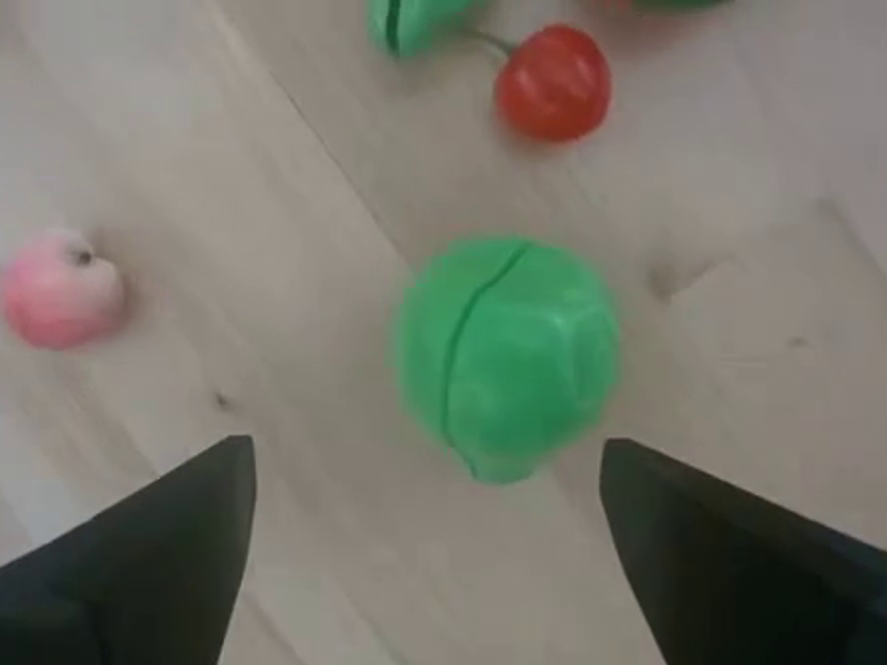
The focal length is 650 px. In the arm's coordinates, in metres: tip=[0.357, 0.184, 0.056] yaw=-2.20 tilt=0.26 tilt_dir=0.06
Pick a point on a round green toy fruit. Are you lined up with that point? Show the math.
Round green toy fruit: pixel (506, 320)
Where the gripper would land: (453, 423)
Gap right in the image ≈ 0.010 m
Gap up in the image ≈ 0.022 m
Image right, in the arm's axes = (cos(yaw), sin(yaw)) = (cos(-2.20), sin(-2.20)) = (-0.589, -0.808)
Image up, in the arm's axes = (-sin(yaw), cos(yaw)) = (0.808, -0.589)
Move = gap right × image right + gap up × image up = 0.010 × (-0.589, -0.808) + 0.022 × (0.808, -0.589) = (0.012, -0.021) m
Target = tip + move = (0.357, 0.184) + (0.012, -0.021) = (0.369, 0.163) m
Length of the move = √(0.012² + (-0.021)²) = 0.024 m
Lined up (within 0.02 m)? 0.024 ≥ 0.02, so no
